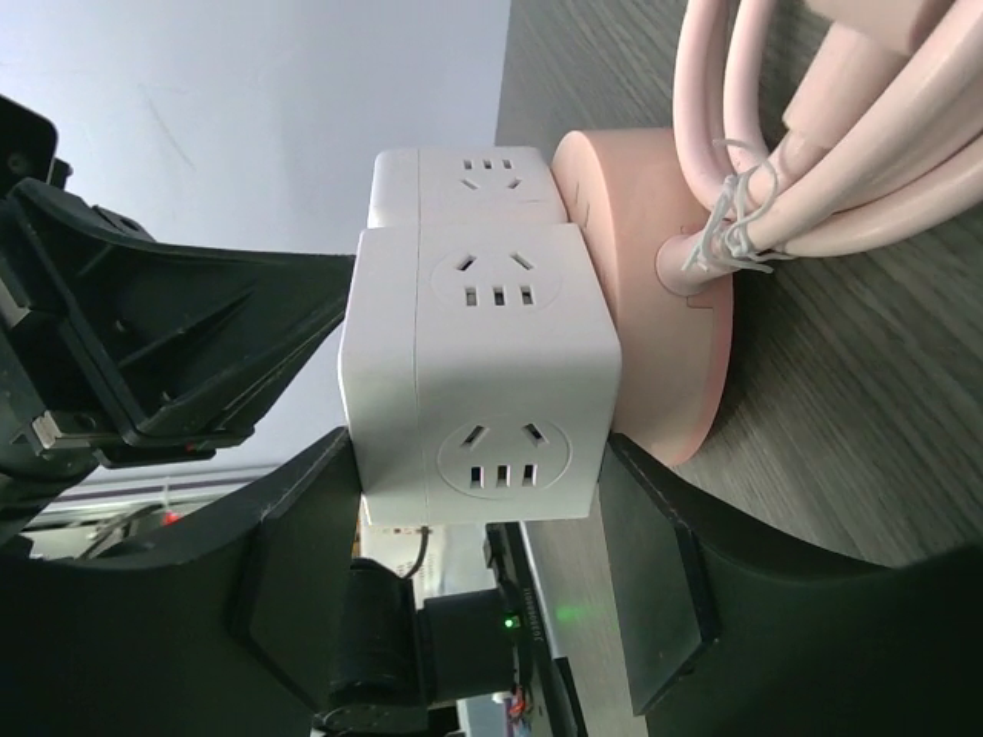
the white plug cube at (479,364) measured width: 56 millimetres
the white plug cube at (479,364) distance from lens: 121 millimetres
